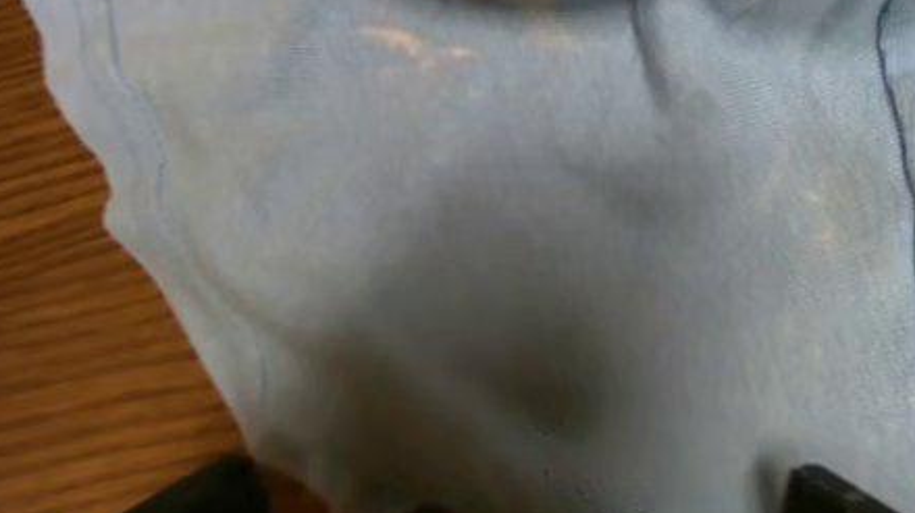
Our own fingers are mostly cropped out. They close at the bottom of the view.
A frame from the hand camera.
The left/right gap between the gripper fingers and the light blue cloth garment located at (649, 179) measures 0.9 inches right.
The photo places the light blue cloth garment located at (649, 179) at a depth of 4.7 inches.
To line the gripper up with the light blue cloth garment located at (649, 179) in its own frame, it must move 1.2 inches up.
